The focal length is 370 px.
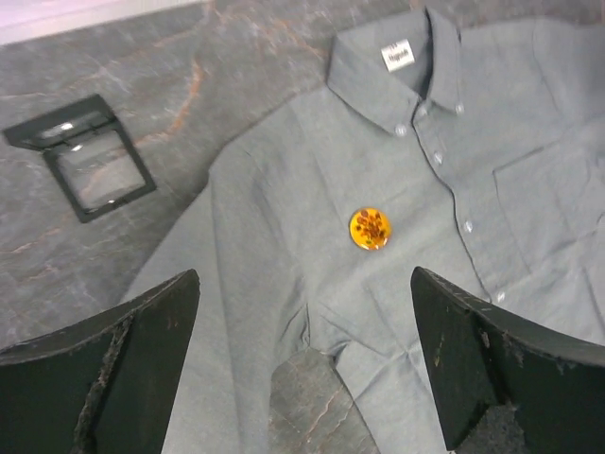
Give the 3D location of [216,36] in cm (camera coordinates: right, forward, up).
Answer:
(-9.0, 36.4, 19.0)

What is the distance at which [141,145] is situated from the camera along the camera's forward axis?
0.34 metres

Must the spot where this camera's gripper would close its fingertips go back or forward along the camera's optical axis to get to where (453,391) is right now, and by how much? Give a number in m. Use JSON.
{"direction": "back", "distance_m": 0.043}

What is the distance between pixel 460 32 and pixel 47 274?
1.661 ft

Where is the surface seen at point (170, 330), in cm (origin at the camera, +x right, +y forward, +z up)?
(-4.4, 11.8, -3.3)

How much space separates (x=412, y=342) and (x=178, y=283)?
33.2 centimetres

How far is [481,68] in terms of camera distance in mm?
444

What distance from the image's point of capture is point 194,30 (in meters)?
0.36

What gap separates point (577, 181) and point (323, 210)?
1.125 feet

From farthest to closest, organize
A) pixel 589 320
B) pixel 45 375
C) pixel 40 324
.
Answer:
pixel 589 320, pixel 40 324, pixel 45 375

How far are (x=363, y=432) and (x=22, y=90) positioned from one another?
455mm

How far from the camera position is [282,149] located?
374 millimetres

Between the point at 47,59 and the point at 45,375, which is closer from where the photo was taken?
the point at 45,375

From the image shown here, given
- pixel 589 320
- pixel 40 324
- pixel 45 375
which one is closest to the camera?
pixel 45 375

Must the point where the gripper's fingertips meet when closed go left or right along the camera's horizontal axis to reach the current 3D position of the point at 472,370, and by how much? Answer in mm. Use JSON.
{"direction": "right", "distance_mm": 44}

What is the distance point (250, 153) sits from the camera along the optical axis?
1.201ft

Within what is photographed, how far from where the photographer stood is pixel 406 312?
40.1 centimetres

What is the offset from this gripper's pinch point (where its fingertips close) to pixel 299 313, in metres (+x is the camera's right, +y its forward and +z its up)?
(-0.007, 0.221, -0.066)

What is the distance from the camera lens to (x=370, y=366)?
38.5 centimetres

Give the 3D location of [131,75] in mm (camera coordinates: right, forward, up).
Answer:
(-164, 342, 142)

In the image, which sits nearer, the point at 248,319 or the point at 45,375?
the point at 45,375

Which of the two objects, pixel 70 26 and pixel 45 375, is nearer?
pixel 45 375

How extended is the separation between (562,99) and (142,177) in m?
0.51

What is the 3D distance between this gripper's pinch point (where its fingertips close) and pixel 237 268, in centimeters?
21.4

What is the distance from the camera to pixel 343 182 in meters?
0.39

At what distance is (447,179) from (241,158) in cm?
23.0

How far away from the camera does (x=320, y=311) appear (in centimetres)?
37.6
